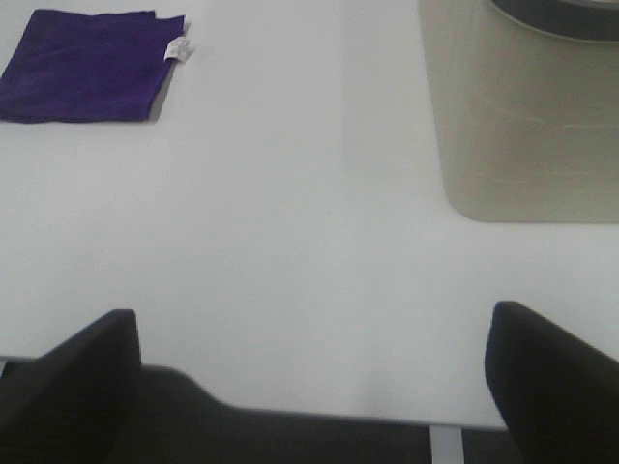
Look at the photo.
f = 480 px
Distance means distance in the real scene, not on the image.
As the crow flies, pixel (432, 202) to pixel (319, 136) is 11.9 centimetres.
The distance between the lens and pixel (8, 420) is 7.2 centimetres.
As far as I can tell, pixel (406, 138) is 44.0 centimetres from the camera.
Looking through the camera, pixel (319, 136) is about 44.4 centimetres away.
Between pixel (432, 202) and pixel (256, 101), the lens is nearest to pixel (432, 202).
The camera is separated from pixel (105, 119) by 45.7 centimetres.
